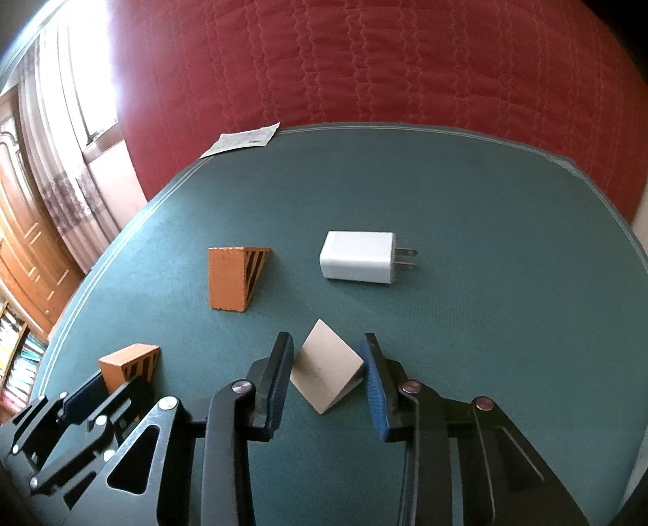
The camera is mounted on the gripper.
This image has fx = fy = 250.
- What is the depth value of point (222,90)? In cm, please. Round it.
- Approximately 42 cm.
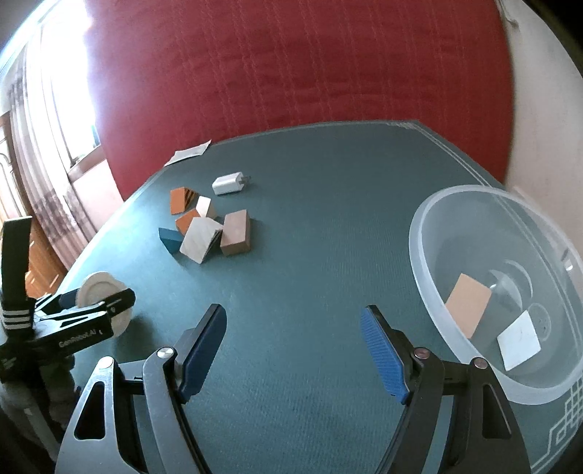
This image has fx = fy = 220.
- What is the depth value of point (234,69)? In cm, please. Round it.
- Approximately 50 cm.
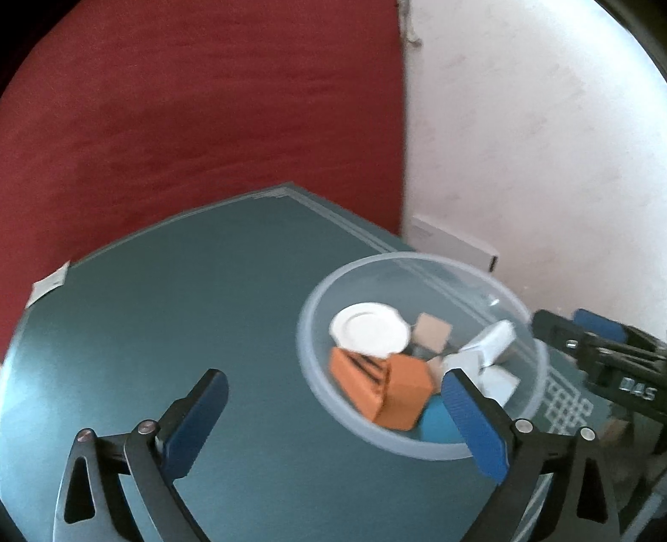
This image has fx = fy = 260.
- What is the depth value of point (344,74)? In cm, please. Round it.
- Approximately 54 cm.
